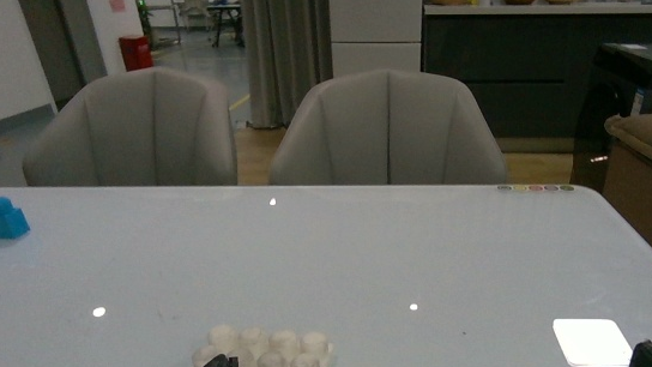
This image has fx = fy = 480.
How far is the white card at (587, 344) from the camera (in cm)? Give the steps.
True size ≈ 7.5 cm
Opposite edges: (559, 344), (628, 344)
Size in pixels = 628 - 559 = 69 px
Depth = focal length × true size / size in pixels = 480 × 7.5 / 69 = 52.2 cm
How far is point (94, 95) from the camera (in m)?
1.05
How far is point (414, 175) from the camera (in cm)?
102.0
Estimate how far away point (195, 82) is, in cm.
101.9
